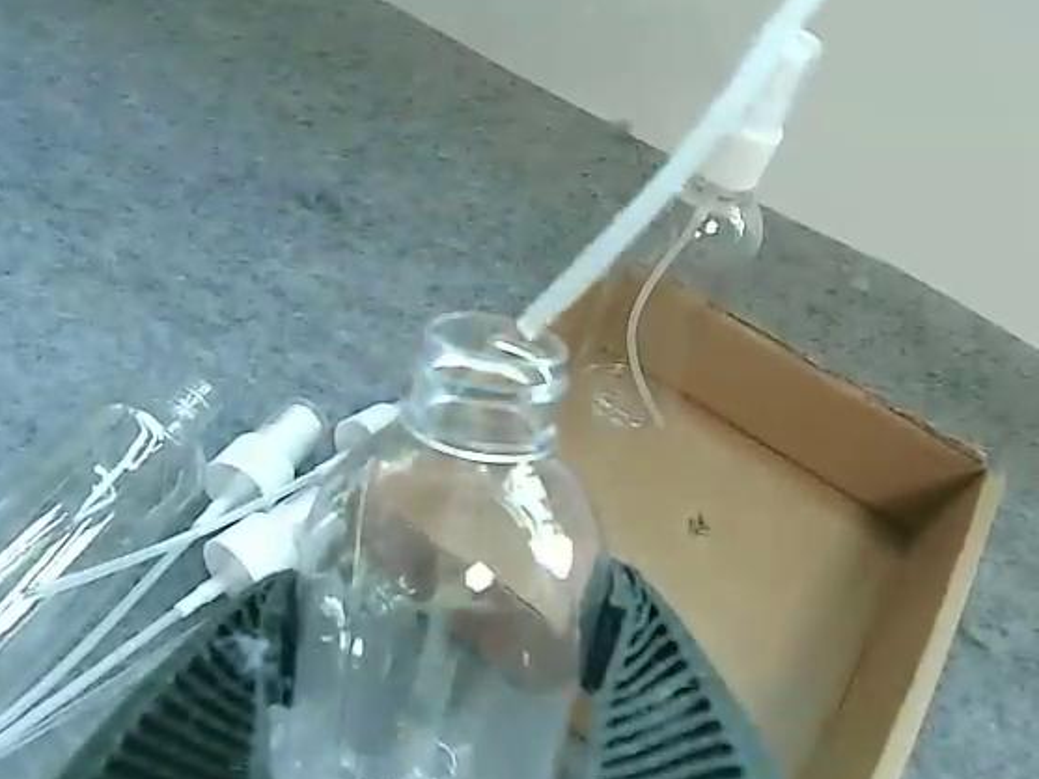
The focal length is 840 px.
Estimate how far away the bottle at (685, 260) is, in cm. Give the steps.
Physical size ≈ 14.4 cm
Endpoints: (598, 416), (812, 35)
Size in the image = sqrt((812 - 598)^2 + (416 - 35)^2) = 437 px
Distance = focal length * physical size / size in the image = 840 * 14.4 / 437 = 27.7 cm
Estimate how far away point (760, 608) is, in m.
0.270
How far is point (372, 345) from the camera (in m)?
0.322
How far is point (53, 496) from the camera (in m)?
0.250
